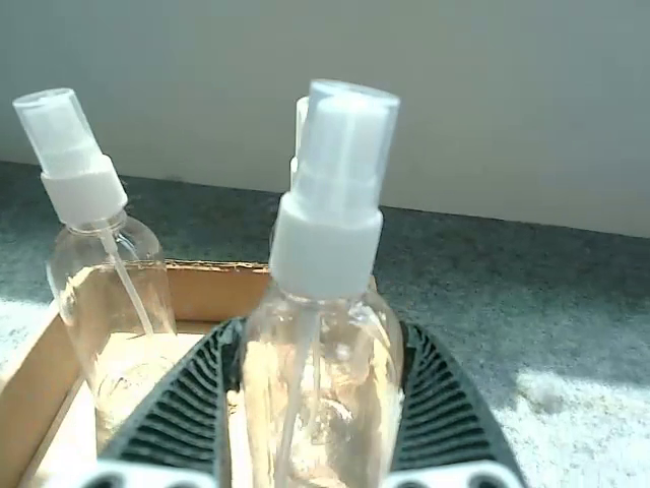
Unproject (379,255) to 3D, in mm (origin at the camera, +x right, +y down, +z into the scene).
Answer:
(30, 8, 329)

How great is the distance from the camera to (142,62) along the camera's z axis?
33.6 cm

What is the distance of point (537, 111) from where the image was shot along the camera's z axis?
32.6 centimetres

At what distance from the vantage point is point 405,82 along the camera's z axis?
32.5 cm

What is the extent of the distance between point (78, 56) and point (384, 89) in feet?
0.743

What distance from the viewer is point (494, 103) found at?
326 mm

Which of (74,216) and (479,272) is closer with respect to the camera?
(74,216)

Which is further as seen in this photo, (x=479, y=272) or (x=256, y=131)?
(x=256, y=131)

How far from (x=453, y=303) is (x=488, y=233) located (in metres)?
0.095

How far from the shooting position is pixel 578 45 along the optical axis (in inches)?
11.78

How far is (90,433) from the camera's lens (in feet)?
0.671

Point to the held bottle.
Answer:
(327,239)

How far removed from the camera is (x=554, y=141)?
1.108ft

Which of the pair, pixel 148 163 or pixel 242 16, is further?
pixel 148 163

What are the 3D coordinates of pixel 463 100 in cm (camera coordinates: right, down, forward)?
(9.0, -10.3, 32.7)

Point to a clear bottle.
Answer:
(320, 356)

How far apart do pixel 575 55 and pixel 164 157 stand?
1.030ft

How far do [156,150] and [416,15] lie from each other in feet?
0.741

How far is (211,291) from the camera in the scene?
25.2 cm
